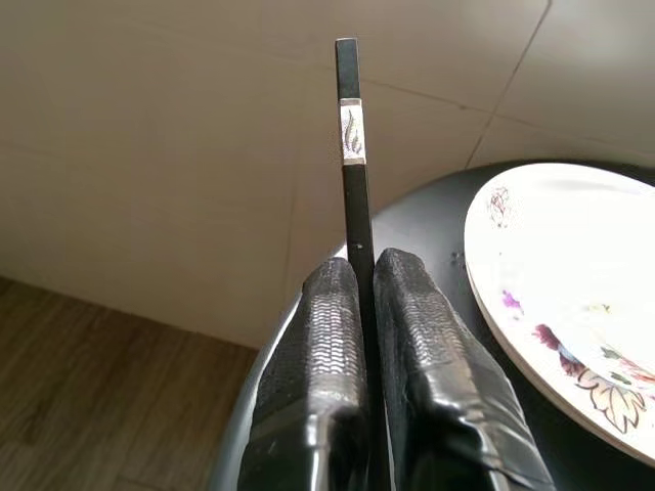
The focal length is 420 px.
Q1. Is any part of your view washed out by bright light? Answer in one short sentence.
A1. Yes, the white surface on the right looks very bright and washed out.

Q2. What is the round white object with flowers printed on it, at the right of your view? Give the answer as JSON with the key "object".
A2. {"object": "plate"}

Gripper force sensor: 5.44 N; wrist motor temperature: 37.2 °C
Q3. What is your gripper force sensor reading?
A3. 5.44 N

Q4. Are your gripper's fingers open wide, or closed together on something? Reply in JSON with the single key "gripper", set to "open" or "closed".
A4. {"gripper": "closed"}

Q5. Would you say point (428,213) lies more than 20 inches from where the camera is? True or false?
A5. False

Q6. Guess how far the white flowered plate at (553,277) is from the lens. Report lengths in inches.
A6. 10.1 inches, roughly.

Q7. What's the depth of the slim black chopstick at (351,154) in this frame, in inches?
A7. It's roughly 4.4 inches from the lens.

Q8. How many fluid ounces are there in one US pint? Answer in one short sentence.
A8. There are 16 US fluid ounces in one US pint.

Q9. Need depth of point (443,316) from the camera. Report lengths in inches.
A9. Looks like 2.6 inches.

